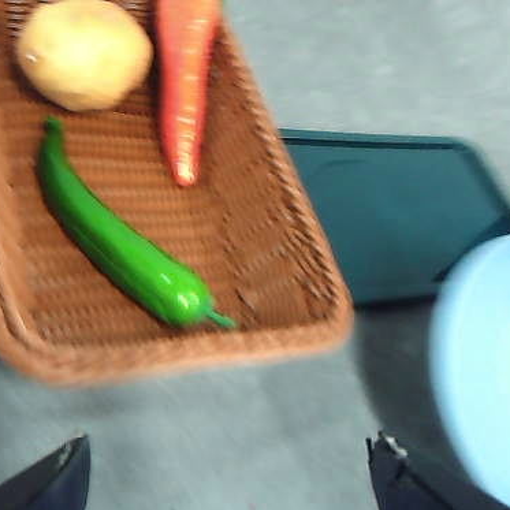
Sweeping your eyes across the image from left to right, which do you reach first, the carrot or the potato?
The potato.
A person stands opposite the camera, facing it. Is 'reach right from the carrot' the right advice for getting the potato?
Yes.
